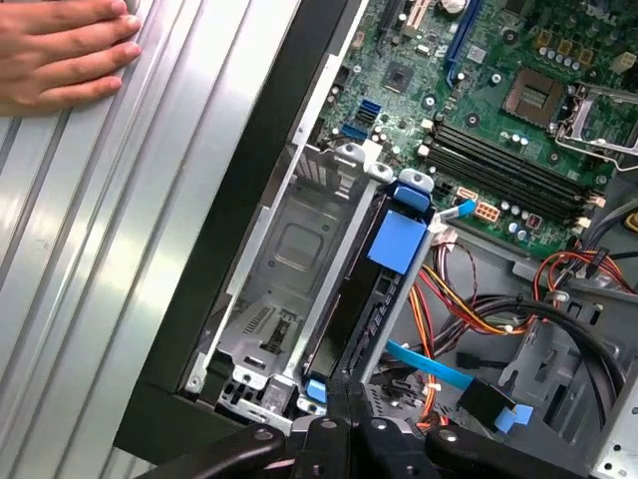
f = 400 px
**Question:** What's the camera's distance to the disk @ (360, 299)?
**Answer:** 198 mm

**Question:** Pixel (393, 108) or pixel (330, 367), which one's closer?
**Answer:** pixel (330, 367)

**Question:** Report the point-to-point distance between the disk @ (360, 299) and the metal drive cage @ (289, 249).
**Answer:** 159 mm

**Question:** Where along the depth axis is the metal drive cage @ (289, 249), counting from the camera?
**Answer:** 348 mm

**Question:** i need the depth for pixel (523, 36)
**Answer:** 324 mm

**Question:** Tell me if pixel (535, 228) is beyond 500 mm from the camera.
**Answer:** no

